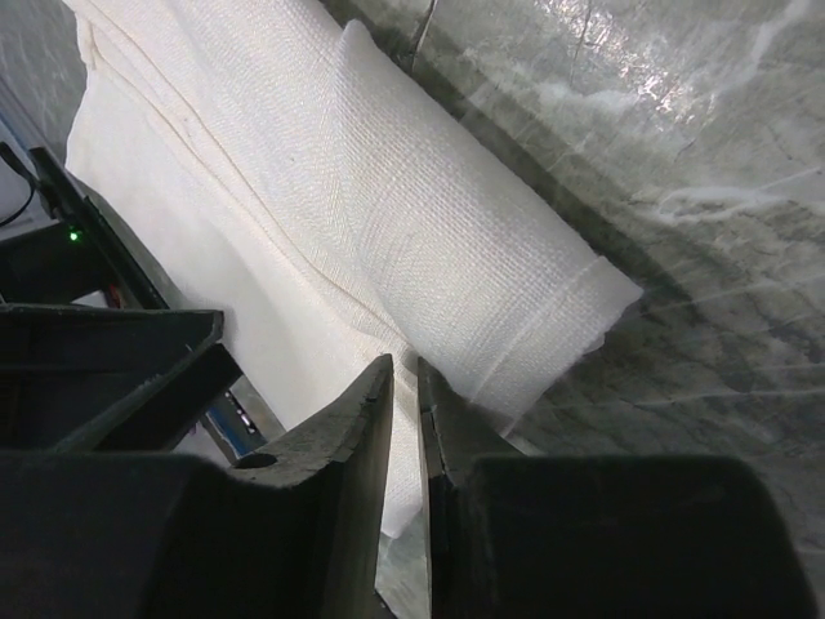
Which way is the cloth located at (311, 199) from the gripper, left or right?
left
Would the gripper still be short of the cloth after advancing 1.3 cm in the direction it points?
yes
